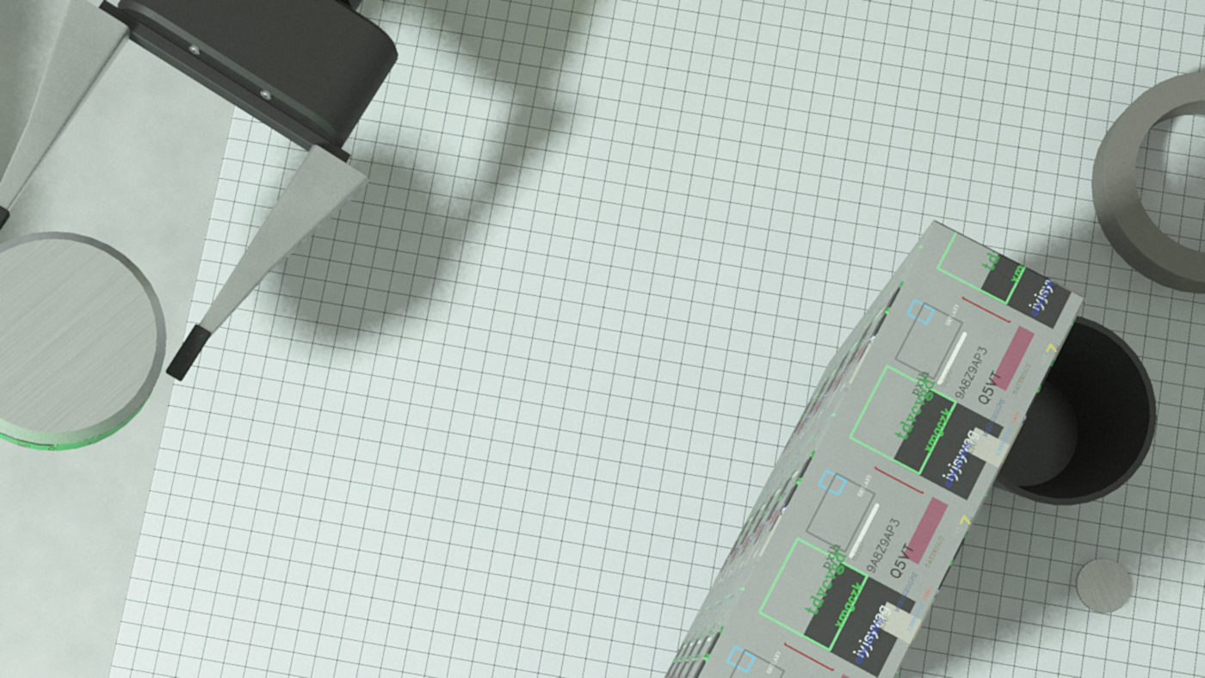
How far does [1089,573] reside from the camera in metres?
0.845

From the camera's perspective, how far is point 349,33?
758mm

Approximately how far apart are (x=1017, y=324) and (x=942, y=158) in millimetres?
315

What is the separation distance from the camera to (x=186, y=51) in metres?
0.751

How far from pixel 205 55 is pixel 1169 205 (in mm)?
464

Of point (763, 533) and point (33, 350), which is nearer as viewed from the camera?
point (763, 533)

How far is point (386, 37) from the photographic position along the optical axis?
2.511 ft

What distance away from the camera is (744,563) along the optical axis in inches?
25.02

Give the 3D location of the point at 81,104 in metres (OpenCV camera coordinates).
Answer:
(-0.214, -0.096, 0.739)

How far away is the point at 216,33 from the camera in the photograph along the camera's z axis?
74.2cm

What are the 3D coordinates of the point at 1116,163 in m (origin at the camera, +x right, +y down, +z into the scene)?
(0.245, -0.084, 0.858)

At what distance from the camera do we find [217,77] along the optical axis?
75.3cm

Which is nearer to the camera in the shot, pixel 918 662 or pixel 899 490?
pixel 899 490

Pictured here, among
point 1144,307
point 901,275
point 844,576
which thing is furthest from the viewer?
point 1144,307

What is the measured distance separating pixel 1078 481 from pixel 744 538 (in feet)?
0.556

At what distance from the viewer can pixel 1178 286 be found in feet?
2.839

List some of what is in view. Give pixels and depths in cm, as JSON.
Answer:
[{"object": "coin", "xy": [1103, 585], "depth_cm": 84.4}]

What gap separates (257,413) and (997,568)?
0.359 meters
